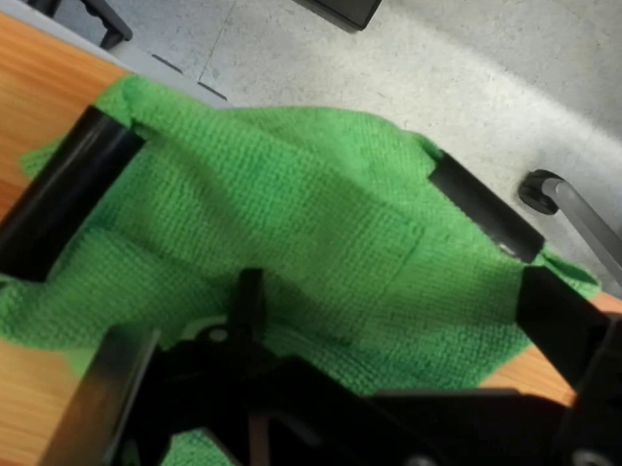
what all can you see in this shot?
green cloth, black tube-like pieces, wood-look surface, gripper, floor, caster wheel

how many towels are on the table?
one

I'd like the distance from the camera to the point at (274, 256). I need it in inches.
6.3

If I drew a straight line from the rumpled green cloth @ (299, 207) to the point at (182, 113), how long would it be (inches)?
1.9

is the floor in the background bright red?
no, it's pale grey

